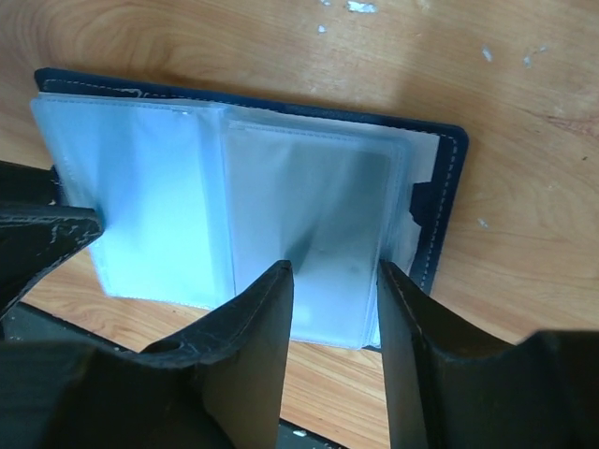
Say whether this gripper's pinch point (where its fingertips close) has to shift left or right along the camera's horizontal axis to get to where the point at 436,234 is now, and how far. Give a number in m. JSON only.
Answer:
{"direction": "right", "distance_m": 0.040}

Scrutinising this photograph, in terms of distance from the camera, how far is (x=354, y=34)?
0.117 m

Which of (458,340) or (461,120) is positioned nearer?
(458,340)

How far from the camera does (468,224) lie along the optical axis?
13.4 cm

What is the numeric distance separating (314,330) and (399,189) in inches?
2.85

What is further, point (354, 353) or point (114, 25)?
point (354, 353)

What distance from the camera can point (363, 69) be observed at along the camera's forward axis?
12.1 centimetres

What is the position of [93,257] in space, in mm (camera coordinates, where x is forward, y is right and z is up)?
(186, -91, -15)

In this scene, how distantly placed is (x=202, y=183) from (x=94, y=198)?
5.0cm

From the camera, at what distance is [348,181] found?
131 mm

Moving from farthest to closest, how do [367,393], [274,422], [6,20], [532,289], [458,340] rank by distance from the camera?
[367,393] → [6,20] → [532,289] → [274,422] → [458,340]

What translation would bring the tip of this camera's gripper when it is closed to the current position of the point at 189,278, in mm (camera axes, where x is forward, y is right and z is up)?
(28, -54, -6)

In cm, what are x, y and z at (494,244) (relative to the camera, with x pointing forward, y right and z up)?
(13.4, 6.8, -0.7)

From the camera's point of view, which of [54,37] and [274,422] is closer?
[274,422]

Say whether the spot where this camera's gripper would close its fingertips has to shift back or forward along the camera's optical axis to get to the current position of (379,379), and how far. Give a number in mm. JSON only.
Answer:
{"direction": "forward", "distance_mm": 38}

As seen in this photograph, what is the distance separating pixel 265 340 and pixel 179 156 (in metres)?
0.080

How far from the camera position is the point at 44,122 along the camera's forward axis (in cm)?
15.1

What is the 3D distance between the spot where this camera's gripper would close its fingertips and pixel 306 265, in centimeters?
0.5

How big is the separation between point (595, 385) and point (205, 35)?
0.458 ft

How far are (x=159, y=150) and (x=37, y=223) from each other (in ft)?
0.162

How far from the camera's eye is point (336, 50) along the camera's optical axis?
12.1 cm

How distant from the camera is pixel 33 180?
6.70 inches

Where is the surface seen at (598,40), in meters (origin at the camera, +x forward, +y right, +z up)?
(0.096, 0.077, 0.048)

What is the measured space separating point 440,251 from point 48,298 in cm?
23.0

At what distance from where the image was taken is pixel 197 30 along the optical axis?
0.441 ft

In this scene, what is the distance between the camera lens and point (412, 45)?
113 mm

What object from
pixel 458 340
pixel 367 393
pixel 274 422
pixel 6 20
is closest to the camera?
pixel 458 340
